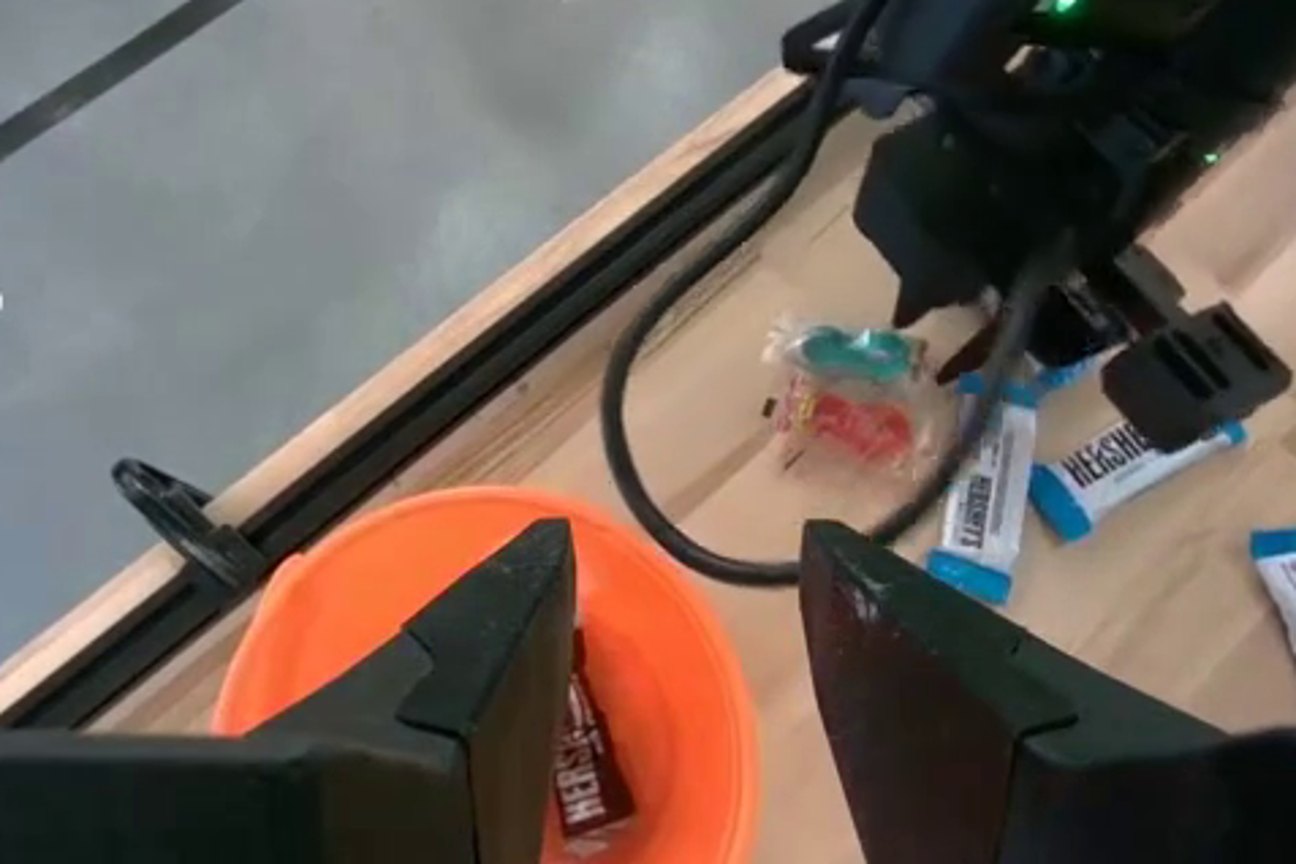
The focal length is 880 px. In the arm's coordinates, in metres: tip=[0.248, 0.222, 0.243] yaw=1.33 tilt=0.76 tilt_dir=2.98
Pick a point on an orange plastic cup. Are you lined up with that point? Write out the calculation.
Orange plastic cup: at (349, 590)
Where the gripper would land, going straight down: (698, 688)
Error right in the image ≈ -0.103 m
Error up in the image ≈ 0.029 m
Image right, in the arm's axes = (cos(yaw), sin(yaw)) = (cos(1.33), sin(1.33)) = (0.238, 0.971)
Image up, in the arm's axes = (-sin(yaw), cos(yaw)) = (-0.971, 0.238)
Move = error right * image right + error up * image up = -0.103 * (0.238, 0.971) + 0.029 * (-0.971, 0.238) = (-0.053, -0.093) m
Target = tip + move = (0.248, 0.222) + (-0.053, -0.093) = (0.195, 0.129) m
Length of the move = sqrt((-0.053)^2 + (-0.093)^2) = 0.107 m
Lined up (within 0.02 m)? 0.107 >= 0.02, so no
